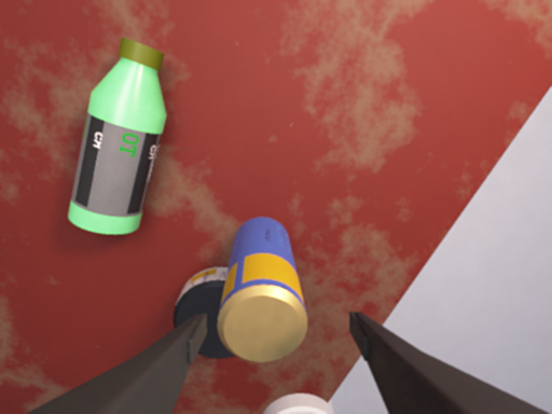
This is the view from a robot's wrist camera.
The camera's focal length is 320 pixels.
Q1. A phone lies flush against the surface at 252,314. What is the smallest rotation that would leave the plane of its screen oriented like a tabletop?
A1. 0 degrees

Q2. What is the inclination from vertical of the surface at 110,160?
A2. 81 degrees

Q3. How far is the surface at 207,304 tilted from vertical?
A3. 90 degrees

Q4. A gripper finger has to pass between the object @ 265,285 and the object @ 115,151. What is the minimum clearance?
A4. 8.2 centimeters

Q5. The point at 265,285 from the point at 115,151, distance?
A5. 14.7 centimeters

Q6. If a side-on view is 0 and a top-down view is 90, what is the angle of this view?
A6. 74 degrees

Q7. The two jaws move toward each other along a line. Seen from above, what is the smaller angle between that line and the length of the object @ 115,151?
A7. 70 degrees

